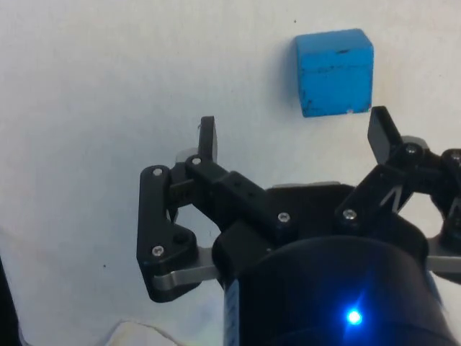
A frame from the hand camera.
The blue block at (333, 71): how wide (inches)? 2.0
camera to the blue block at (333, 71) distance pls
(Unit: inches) 12.1
